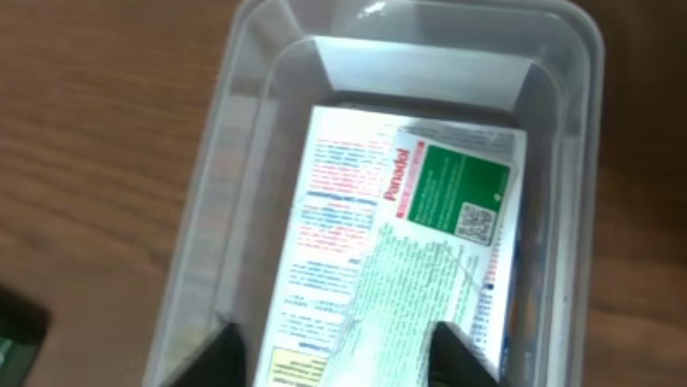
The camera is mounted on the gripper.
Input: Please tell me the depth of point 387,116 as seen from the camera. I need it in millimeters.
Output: 249 mm
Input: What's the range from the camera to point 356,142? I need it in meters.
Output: 0.252 m
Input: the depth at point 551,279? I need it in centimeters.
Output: 20.0 cm
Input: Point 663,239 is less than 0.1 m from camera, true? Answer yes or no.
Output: No
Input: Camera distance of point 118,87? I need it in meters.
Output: 0.324 m
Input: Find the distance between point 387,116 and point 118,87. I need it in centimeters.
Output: 17.2 cm
